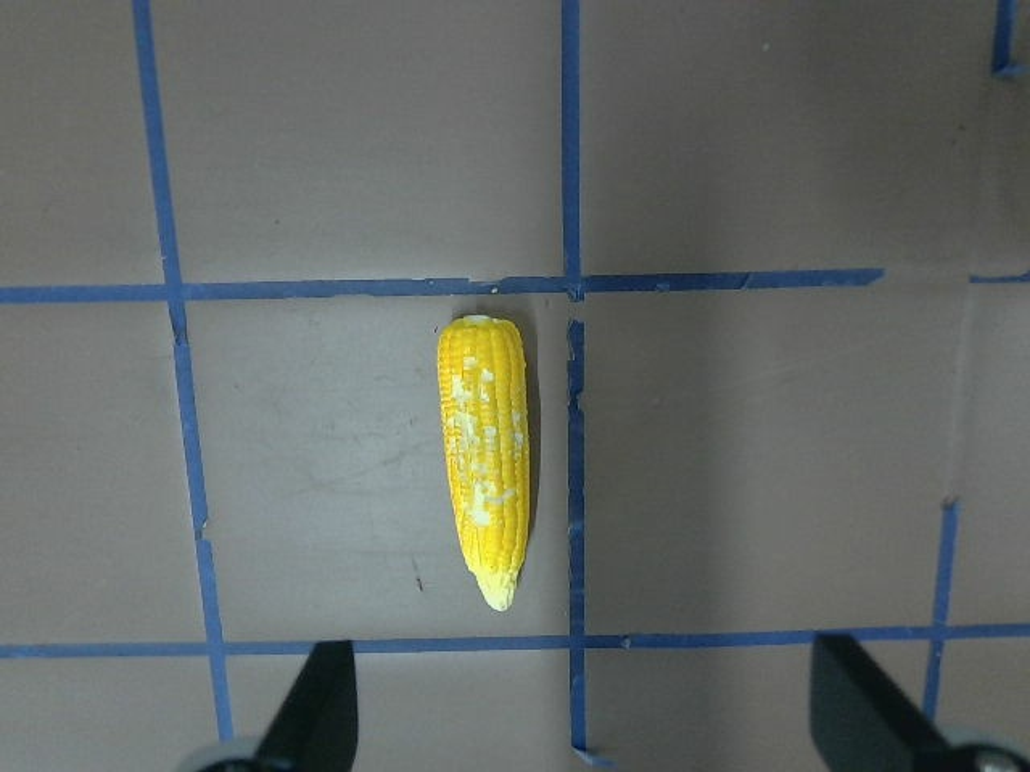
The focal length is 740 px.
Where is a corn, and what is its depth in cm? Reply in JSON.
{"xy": [480, 361], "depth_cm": 40.7}
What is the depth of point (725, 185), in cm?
42.3
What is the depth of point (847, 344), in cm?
44.7
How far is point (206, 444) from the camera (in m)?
0.460
